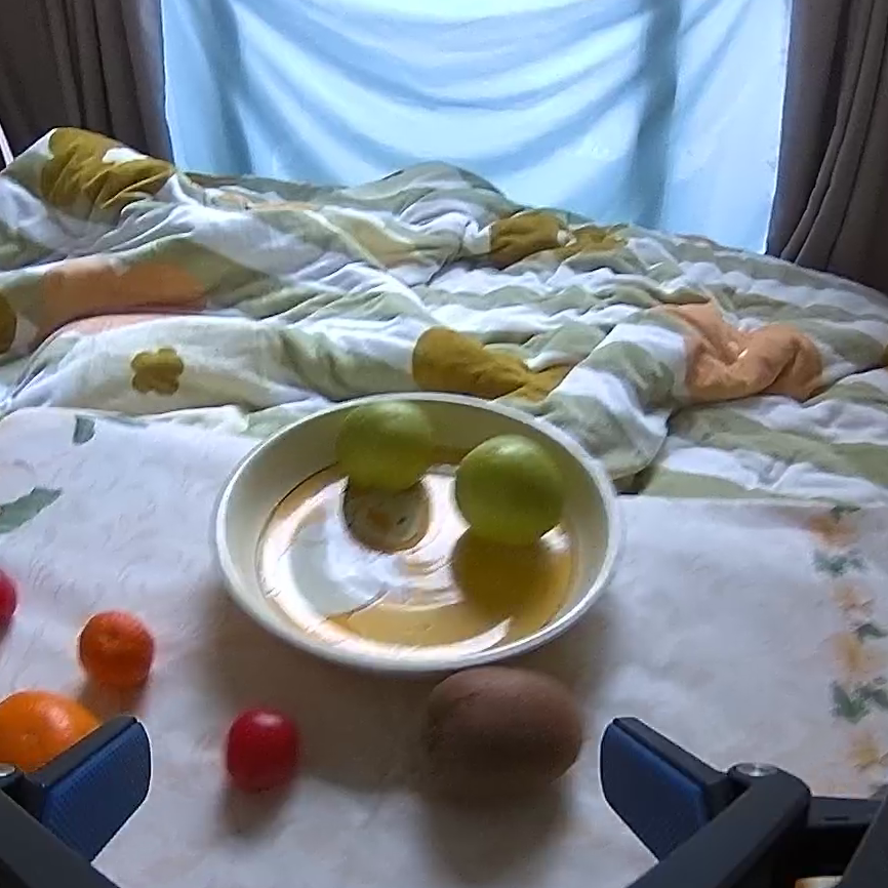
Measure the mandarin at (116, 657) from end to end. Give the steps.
Real span ≈ 3.5 cm
Opposite edges: (116, 610), (116, 691)
Span in pixels = 691 - 610 = 81 px
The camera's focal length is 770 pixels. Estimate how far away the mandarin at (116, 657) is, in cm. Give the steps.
Distance from the camera = focal length * real span / span in pixels = 770 * 3.5 / 81 = 33.3 cm
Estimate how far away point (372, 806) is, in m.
0.283
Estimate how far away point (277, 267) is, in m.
0.954
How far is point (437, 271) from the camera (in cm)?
104.6
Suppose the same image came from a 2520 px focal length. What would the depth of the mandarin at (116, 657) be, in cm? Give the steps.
Distance from the camera = focal length * real span / span in pixels = 2520 * 3.5 / 81 = 108.9 cm
